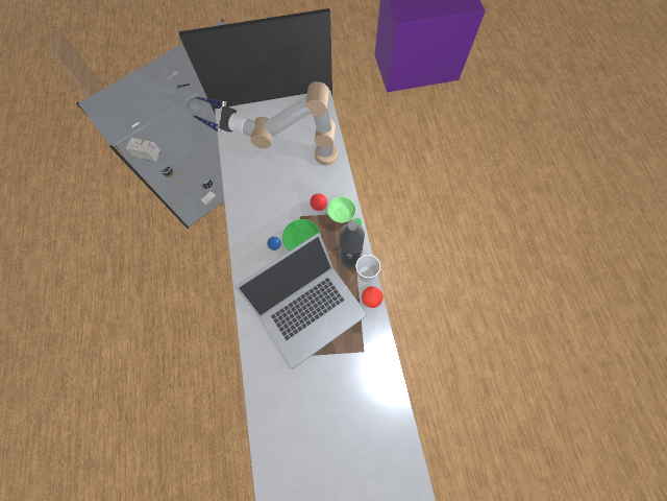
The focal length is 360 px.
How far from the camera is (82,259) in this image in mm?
2278

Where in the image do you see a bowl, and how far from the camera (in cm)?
[342, 209], 152.4 cm

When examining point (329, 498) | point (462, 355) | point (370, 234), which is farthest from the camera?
point (370, 234)

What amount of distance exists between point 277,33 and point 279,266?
3.102 feet

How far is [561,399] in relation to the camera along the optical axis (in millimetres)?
1940

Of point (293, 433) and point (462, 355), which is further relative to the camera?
point (462, 355)

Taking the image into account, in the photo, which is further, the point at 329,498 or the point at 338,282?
the point at 338,282

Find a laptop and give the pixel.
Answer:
(301, 301)

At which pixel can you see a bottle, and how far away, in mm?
[350, 243], 1210 mm

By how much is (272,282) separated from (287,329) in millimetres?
194

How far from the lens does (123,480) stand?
1.838 meters

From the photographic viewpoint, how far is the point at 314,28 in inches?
57.33

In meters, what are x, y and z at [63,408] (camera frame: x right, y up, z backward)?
(-1.477, -0.862, -1.965)

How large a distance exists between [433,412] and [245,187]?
1.508 m

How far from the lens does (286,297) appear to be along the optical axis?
137.2 centimetres

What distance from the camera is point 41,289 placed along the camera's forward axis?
2211 mm

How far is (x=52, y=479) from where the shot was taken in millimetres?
1845

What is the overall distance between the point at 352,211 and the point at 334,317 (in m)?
0.453

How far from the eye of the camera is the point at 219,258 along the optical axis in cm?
226.5

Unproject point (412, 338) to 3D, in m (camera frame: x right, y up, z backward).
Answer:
(0.452, -0.506, -2.067)
